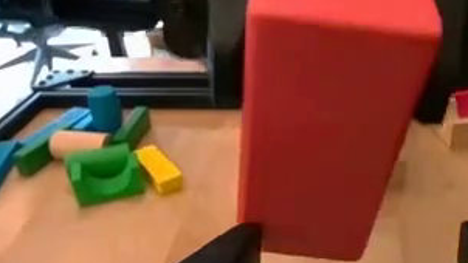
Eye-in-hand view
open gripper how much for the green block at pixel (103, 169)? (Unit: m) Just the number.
0.062

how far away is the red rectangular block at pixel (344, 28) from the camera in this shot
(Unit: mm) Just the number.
70

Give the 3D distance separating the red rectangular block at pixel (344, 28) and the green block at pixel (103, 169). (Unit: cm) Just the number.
45.1

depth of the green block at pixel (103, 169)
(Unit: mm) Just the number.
476

